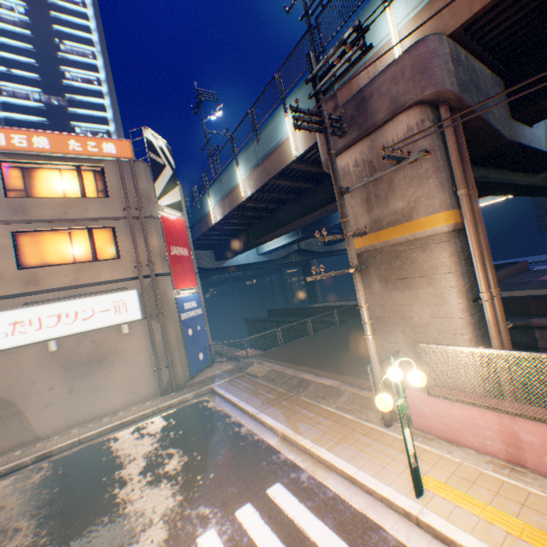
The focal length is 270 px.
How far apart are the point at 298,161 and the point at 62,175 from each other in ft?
36.3

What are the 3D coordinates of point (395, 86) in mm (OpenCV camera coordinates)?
(3187, -4886, 7156)

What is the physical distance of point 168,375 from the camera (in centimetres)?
1350

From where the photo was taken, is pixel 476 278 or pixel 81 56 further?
pixel 81 56

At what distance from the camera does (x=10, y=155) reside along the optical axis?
11406 mm

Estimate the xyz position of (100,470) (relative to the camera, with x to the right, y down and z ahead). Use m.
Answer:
(-5.12, 5.82, 8.09)

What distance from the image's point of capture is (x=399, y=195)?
7.59m

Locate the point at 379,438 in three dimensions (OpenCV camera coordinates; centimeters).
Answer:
(258, 400, 662)

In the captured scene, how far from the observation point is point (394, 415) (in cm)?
738

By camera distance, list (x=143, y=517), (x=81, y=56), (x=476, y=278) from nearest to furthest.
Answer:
(x=143, y=517) < (x=476, y=278) < (x=81, y=56)

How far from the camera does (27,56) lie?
35.3m

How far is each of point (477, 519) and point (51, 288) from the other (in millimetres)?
14845

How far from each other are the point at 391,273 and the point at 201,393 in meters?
9.86

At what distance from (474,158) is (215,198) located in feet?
49.2

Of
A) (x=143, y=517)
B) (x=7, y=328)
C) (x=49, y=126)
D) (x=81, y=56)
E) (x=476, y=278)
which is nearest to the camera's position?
(x=143, y=517)

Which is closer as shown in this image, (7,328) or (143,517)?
(143,517)

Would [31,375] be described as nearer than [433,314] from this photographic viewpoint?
No

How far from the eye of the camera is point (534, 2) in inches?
258

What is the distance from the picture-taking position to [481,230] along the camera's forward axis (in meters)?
7.03

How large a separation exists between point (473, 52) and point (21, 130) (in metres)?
16.6

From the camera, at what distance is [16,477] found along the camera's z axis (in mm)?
8664

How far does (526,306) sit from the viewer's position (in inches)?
508

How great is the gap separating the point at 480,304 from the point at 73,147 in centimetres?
1690
